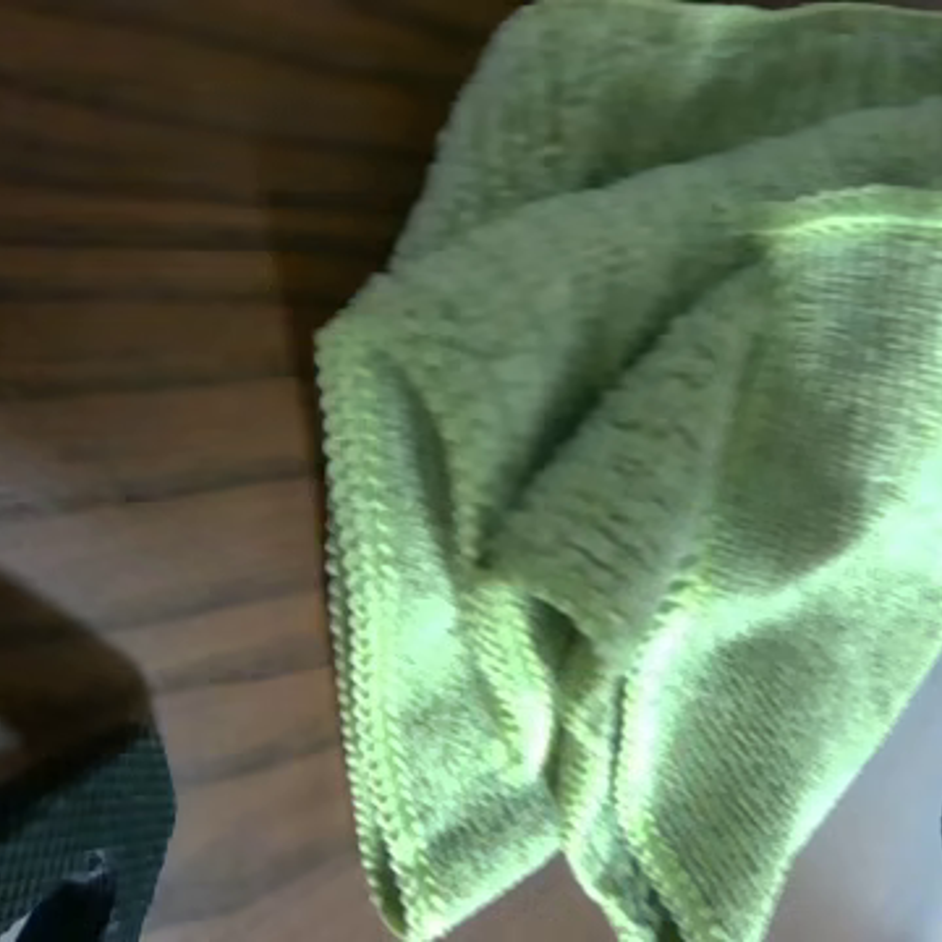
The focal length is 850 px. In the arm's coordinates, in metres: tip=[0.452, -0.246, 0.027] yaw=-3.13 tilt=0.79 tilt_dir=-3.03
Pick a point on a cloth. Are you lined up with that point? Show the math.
Cloth: pixel (686, 357)
Going straight down, the gripper lands at: (411, 679)
Gap right in the image ≈ 0.027 m
Gap up in the image ≈ 0.043 m
Image right, in the arm's axes = (cos(yaw), sin(yaw)) = (cos(-3.13), sin(-3.13)) = (-1.000, -0.012)
Image up, in the arm's axes = (-sin(yaw), cos(yaw)) = (0.012, -1.000)
Move = gap right × image right + gap up × image up = 0.027 × (-1.000, -0.012) + 0.043 × (0.012, -1.000) = (-0.026, -0.043) m
Goal = tip + move = (0.452, -0.246) + (-0.026, -0.043) = (0.426, -0.289) m
Length of the move = √((-0.026)² + (-0.043)²) = 0.050 m
Lined up (within 0.02 m)? 0.050 ≥ 0.02, so no
